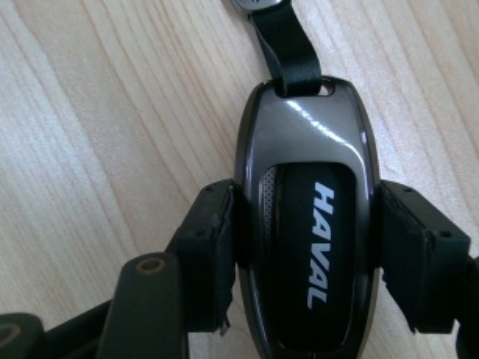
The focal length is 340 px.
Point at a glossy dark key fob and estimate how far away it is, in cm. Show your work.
Location: (306, 234)
Opposite edges: (237, 225), (369, 225)
Apparent span = 369 - 237 = 132 px
Physical span ~ 3.2 cm
Distance from the camera = focal length * physical span / apparent span = 340 * 3.2 / 132 = 8.2 cm
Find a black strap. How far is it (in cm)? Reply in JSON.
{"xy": [283, 47], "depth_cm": 7.9}
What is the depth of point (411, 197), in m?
0.083
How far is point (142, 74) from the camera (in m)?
0.106
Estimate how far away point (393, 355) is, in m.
0.117
